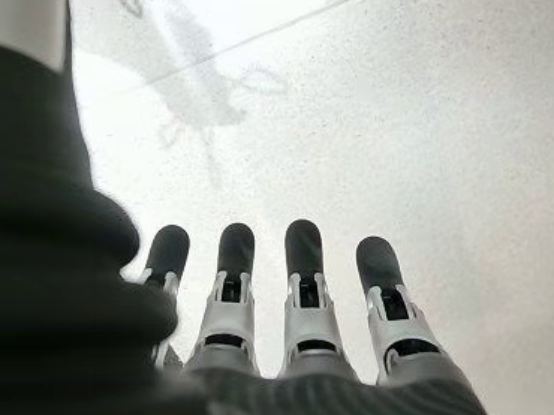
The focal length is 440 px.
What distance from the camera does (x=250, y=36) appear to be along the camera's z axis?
56.4cm

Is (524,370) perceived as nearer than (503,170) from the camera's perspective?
No

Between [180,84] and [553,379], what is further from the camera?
[553,379]

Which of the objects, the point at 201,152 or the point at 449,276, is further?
the point at 449,276

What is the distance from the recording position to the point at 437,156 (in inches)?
27.52

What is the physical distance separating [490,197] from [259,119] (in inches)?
15.95

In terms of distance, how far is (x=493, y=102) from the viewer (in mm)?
663

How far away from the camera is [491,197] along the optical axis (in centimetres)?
75.1

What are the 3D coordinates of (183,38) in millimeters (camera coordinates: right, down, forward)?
(-120, -217, 552)

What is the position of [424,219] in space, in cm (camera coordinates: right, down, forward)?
(24.3, 1.9, 75.9)

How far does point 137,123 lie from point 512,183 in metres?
0.594

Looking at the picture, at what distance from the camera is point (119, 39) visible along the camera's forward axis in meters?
0.539

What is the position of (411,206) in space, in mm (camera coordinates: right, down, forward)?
(217, -3, 741)

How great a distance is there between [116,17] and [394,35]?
361mm

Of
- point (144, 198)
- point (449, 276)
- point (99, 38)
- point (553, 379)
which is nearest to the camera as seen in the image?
point (99, 38)

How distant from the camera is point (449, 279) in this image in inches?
32.89

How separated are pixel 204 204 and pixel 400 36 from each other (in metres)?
0.369

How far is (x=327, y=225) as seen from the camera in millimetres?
739

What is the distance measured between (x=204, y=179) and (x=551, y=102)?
0.524 metres

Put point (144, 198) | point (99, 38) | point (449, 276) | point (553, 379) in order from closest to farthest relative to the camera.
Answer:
point (99, 38)
point (144, 198)
point (449, 276)
point (553, 379)

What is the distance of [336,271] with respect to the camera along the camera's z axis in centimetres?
79.5

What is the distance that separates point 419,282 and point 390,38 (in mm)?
444

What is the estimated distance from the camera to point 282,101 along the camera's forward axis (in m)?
0.617
